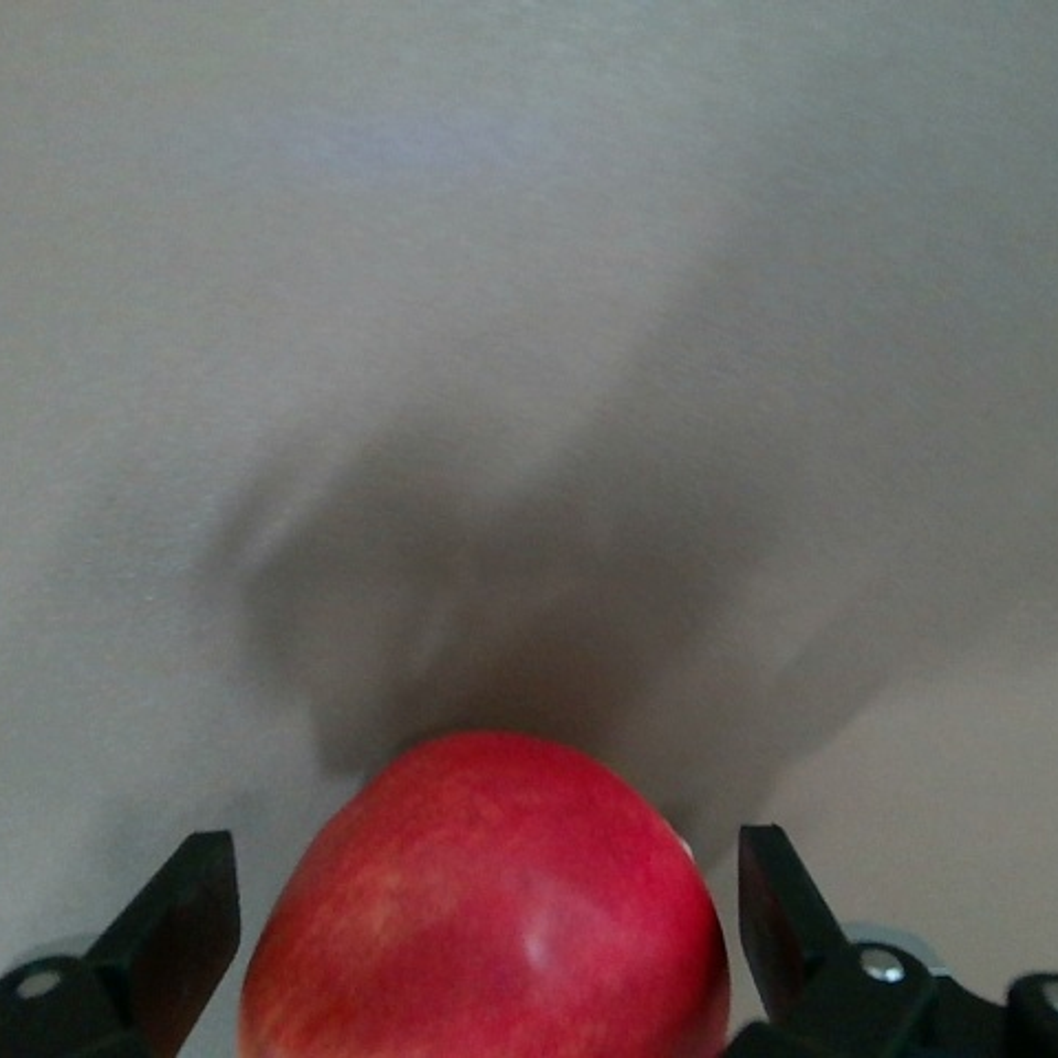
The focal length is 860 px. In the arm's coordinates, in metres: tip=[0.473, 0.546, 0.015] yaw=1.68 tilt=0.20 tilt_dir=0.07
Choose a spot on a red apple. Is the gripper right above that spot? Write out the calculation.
Red apple: pixel (483, 913)
Where the gripper would land: (492, 808)
Gap right in the image ≈ 0.003 m
Gap up in the image ≈ 0.025 m (measured parallel to the ground, though from here the point appears below the landing spot)
Image right, in the arm's axes = (cos(yaw), sin(yaw)) = (cos(1.68), sin(1.68)) = (-0.109, 0.994)
Image up, in the arm's axes = (-sin(yaw), cos(yaw)) = (-0.994, -0.109)
Move = gap right * image right + gap up * image up = 0.003 * (-0.109, 0.994) + 0.025 * (-0.994, -0.109) = (-0.025, 0.000) m
Goal = tip + move = (0.473, 0.546) + (-0.025, 0.000) = (0.448, 0.546) m
Distance to move = sqrt((-0.025)^2 + 0.000^2) = 0.025 m
Lined up (within 0.02 m)? 0.025 >= 0.02, so no
